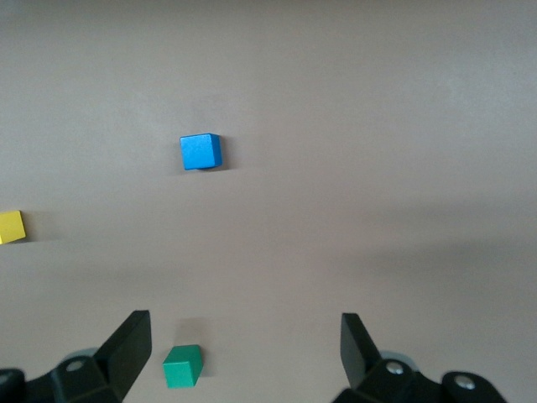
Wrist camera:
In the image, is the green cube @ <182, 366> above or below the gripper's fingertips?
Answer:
The green cube @ <182, 366> appears below the gripper's fingertips in the image.
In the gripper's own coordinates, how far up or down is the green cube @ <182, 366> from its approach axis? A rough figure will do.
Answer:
The gripper should go 10 in down.
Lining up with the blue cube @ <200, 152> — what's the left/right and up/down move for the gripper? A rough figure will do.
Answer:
Roughly 3 in left and 4 in up.
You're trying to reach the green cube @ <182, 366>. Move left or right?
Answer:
Left.
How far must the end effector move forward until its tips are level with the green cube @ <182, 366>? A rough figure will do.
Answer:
About 13 in along the axis.
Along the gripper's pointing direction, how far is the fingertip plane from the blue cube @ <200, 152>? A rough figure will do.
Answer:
13 in forward.
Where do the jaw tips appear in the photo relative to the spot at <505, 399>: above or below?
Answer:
The jaw tips appear above the spot at <505, 399> in the photo.
